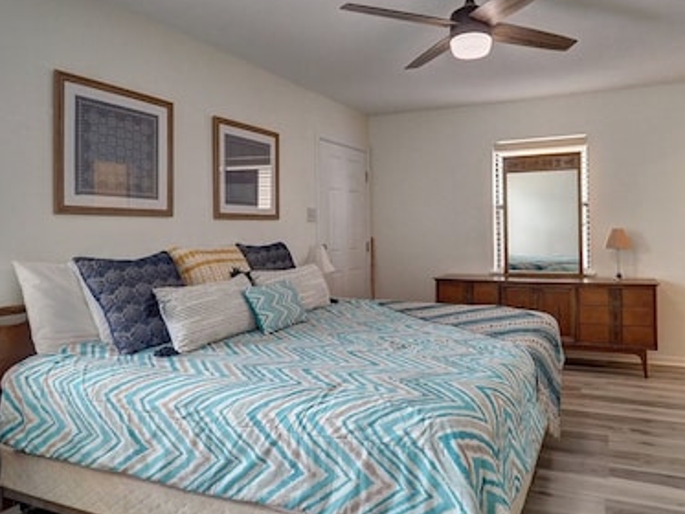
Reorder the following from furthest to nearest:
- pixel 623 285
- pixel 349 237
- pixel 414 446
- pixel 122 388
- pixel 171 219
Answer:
pixel 349 237, pixel 623 285, pixel 171 219, pixel 122 388, pixel 414 446

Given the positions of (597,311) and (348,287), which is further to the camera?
(348,287)

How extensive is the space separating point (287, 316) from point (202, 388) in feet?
3.44

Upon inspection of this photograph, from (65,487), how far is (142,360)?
21.4 inches

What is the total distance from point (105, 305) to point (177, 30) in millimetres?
1860

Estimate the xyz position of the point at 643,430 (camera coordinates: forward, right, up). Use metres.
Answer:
(3.02, 1.87, -1.07)

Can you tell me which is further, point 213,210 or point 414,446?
point 213,210

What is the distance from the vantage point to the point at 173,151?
3395 millimetres

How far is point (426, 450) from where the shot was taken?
1484 millimetres

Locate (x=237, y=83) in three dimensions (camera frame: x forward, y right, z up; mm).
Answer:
(3870, -736, 1278)

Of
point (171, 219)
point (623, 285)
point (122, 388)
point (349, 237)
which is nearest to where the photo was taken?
point (122, 388)

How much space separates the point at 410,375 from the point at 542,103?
3803 mm

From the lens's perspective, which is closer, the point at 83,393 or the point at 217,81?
the point at 83,393

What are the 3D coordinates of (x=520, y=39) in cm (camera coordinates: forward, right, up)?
(251, 92, 112)

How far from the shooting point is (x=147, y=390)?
2.00 meters

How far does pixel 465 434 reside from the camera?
149 cm

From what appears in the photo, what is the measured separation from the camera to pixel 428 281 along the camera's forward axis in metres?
5.44

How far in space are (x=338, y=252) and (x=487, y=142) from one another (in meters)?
1.86

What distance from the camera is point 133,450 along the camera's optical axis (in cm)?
200

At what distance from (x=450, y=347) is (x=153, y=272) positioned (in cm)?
158

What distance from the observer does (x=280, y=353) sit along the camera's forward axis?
2354 millimetres

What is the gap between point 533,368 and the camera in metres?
2.33

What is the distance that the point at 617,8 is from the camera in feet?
8.99
